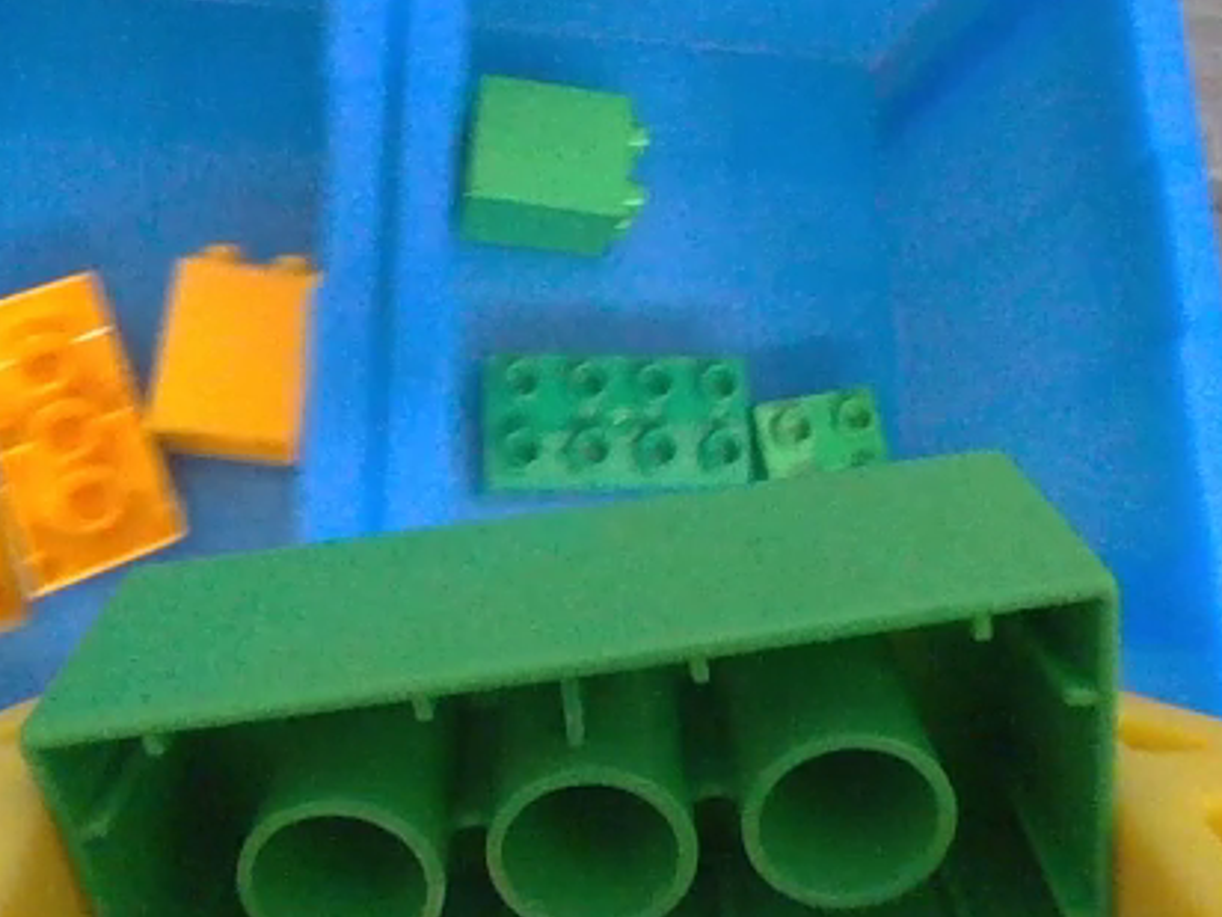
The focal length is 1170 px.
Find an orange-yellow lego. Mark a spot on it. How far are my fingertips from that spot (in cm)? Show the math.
Where the fingertips would meet: at (597, 751), depth ≈ 9.3 cm
Orange-yellow lego: at (232, 342), depth ≈ 25.3 cm
Forward = object depth - fingertip depth = 25.3 - 9.3 = 16.0 cm
Right of the fingertips ≈ -7.7 cm
Down from the fingertips ≈ -2.9 cm
Distance = sqrt(forward^2 + right^2 + down^2) = sqrt(16.0^2 + (-7.7)^2 + (-2.9)^2) = 18.0 cm
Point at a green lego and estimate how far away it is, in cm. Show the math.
Position in the image: (550, 185)
Opposite edges: (470, 156), (629, 176)
Size in pixels = sqrt((629 - 470)^2 + (176 - 156)^2) = 160 px
Actual size ≈ 3.8 cm
Distance = focal length * actual size / size in pixels = 1170 * 3.8 / 160 = 27.8 cm
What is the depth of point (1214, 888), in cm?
6.5
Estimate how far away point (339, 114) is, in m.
0.190
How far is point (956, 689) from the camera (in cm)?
8.2
